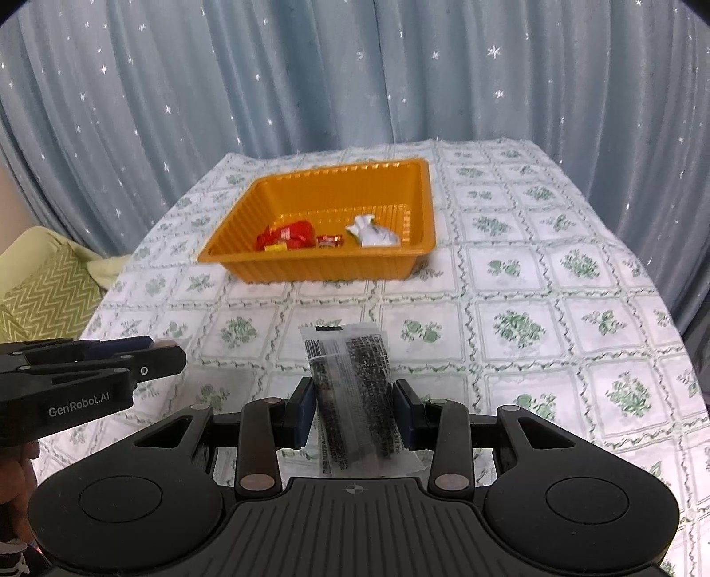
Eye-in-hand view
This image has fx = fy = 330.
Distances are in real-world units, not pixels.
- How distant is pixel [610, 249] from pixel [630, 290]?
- about 71 mm
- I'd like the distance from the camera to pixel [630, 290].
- about 296 mm
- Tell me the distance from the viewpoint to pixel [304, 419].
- about 99 mm
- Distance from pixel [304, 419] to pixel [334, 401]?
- about 36 mm
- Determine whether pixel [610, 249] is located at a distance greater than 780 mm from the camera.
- nope
